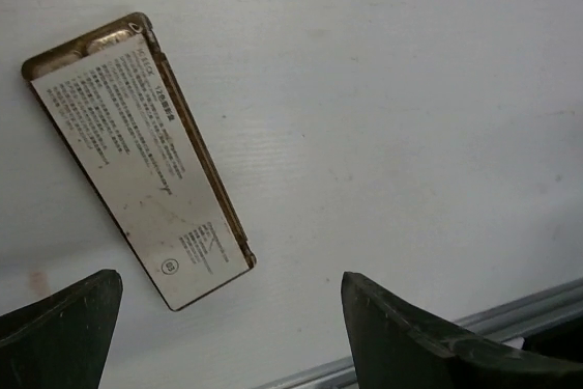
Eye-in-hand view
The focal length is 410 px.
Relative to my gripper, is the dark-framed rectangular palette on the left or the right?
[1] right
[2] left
2
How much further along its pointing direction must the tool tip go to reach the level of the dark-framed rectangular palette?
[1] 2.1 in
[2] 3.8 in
1
